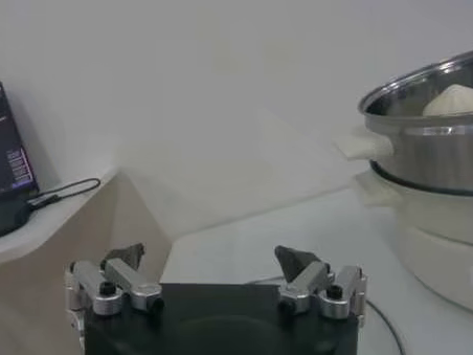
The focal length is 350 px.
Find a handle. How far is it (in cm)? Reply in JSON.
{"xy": [362, 146], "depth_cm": 36.4}
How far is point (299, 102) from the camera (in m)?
0.670
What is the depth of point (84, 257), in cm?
82.9
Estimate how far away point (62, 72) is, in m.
0.715
